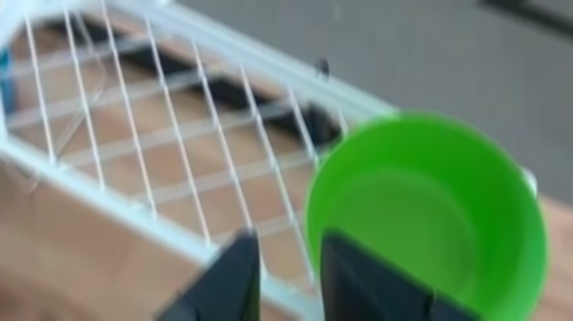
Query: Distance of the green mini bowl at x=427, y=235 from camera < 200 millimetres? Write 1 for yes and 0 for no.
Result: 0
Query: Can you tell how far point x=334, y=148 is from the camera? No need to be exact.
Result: 252 millimetres.
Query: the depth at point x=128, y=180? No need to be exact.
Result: 430 millimetres.
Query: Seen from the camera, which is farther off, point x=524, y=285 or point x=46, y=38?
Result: Point x=46, y=38.
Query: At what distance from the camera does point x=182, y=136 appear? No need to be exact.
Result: 450 millimetres.
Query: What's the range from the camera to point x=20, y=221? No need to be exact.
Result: 406 millimetres.
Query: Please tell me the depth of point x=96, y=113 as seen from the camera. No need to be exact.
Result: 451 millimetres.
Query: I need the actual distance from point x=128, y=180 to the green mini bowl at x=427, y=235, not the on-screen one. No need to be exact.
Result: 264 millimetres.
